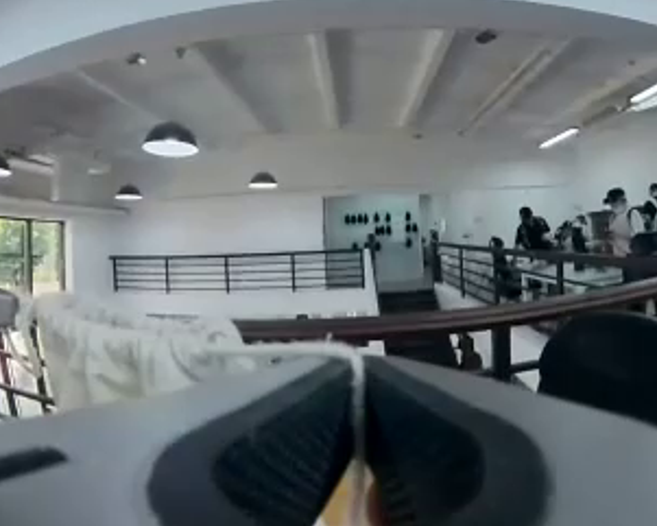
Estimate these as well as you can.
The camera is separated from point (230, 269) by 22.1 ft.
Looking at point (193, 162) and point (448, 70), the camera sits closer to point (448, 70).
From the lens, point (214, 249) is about 21.4 ft away.
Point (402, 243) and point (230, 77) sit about 14.5 ft from each other.
